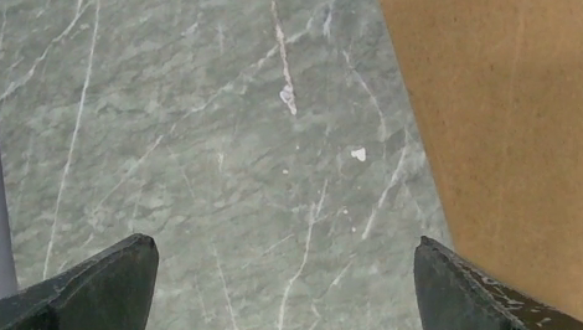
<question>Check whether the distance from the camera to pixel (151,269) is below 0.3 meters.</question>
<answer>yes</answer>
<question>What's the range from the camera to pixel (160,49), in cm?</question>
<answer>The camera is 49.2 centimeters from pixel (160,49).</answer>
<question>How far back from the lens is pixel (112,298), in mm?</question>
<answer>115 millimeters or so.</answer>
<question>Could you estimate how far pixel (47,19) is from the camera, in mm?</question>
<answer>About 519 millimeters.</answer>
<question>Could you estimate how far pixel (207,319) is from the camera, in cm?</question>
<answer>The camera is 44.4 centimeters from pixel (207,319).</answer>
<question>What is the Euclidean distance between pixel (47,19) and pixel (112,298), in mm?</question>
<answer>It comes to 478 millimeters.</answer>
